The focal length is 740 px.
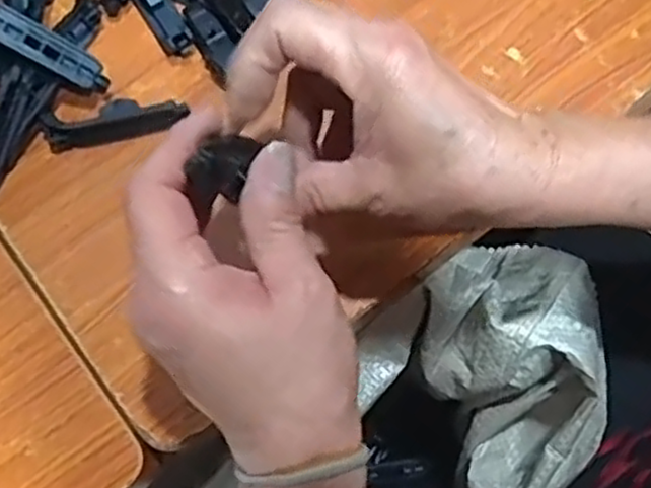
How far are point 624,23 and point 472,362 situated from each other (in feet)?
0.673

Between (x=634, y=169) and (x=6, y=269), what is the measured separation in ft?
1.006

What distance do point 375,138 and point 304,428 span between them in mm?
112

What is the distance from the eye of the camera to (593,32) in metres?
0.409

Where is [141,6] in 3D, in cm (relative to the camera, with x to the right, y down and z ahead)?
(-10.0, -12.9, 42.4)

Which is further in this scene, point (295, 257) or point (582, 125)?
point (582, 125)

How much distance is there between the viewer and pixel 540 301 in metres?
0.403

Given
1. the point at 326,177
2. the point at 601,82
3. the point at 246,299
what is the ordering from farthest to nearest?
the point at 601,82 > the point at 326,177 > the point at 246,299

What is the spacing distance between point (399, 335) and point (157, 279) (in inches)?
8.16

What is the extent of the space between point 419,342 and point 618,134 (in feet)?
0.619

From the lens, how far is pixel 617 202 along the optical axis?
296 mm

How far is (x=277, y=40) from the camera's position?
0.926 ft

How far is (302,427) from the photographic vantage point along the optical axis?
0.836ft

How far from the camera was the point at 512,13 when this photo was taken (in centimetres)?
41.9

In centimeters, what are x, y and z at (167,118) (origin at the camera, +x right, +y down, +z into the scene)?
(-8.3, -6.5, 40.2)

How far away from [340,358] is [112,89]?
0.229 meters

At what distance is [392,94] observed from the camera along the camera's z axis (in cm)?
27.8

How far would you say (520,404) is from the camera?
0.435 metres

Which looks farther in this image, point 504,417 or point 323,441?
point 504,417

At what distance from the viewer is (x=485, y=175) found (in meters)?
0.285

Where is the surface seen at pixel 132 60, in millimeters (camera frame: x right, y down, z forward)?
(-106, -99, 424)

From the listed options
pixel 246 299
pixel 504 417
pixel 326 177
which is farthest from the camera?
pixel 504 417

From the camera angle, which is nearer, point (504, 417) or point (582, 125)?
point (582, 125)
